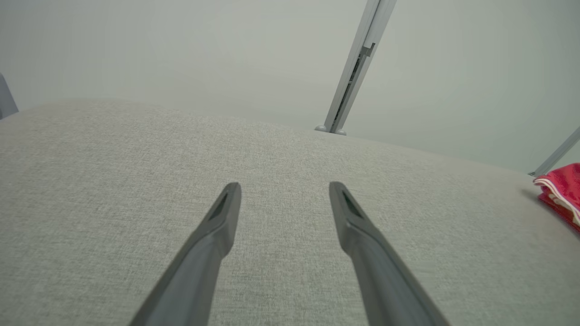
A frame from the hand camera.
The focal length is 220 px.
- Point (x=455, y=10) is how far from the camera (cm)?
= 57.2
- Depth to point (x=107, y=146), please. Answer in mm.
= 230
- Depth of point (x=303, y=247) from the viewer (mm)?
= 178
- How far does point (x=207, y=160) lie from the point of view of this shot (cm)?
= 24.5
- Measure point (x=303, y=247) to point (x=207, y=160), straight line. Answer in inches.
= 5.6
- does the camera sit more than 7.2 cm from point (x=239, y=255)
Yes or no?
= yes
